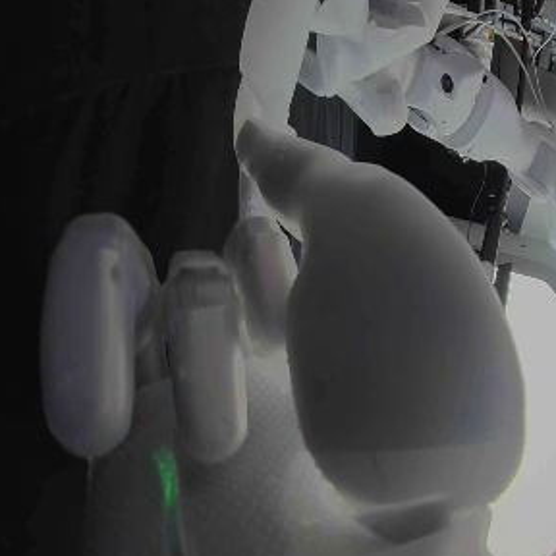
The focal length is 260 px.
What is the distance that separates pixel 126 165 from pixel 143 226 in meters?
0.126

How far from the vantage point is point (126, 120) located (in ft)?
1.521

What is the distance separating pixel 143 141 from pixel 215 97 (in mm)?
266

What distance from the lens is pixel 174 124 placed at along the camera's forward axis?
1.905 feet

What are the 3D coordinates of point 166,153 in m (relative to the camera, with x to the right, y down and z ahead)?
(-0.282, -0.238, 0.585)

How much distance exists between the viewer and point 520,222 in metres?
2.285

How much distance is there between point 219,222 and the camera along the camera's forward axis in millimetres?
841

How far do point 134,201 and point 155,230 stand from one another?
88 millimetres

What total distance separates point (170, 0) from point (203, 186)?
1.371ft

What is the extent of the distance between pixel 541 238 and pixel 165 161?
3.900 metres

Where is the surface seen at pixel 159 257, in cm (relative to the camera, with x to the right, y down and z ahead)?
(-30.8, -3.5, 64.1)

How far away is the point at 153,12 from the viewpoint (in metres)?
0.417

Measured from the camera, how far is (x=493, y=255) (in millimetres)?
541

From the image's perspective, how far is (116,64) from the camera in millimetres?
401

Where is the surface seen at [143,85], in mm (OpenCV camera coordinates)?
(-310, -327, 472)

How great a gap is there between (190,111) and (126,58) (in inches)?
8.55

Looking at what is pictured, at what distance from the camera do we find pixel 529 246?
7.172 feet

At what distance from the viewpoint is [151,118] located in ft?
1.700
